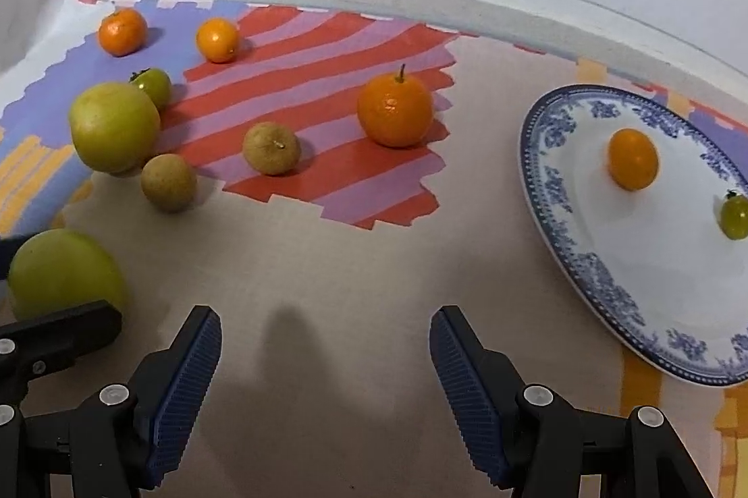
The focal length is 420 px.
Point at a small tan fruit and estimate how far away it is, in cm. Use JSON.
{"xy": [272, 148], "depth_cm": 19.1}
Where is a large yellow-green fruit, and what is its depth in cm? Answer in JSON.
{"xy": [115, 121], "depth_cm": 18.1}
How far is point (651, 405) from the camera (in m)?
0.121
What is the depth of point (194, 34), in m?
0.304
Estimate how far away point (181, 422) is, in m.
0.079
